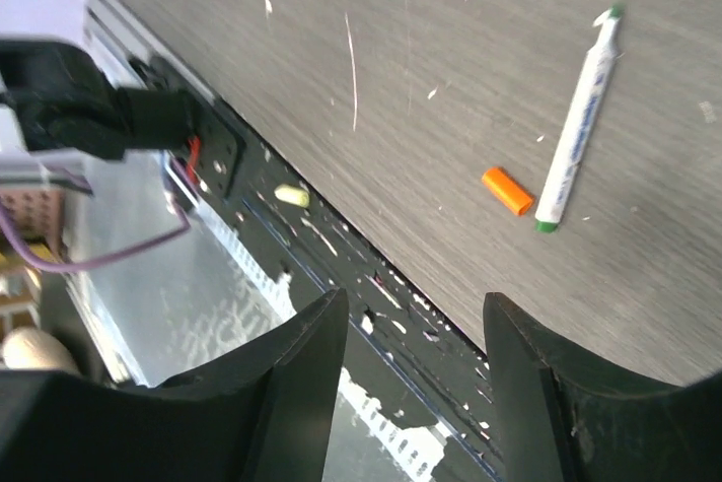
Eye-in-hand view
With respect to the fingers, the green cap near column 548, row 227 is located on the right.
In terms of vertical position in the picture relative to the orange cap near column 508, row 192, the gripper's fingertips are further down.
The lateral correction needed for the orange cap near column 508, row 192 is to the right.
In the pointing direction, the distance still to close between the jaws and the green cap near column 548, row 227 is 7.6 centimetres.
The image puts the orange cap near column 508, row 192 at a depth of 24.3 centimetres.
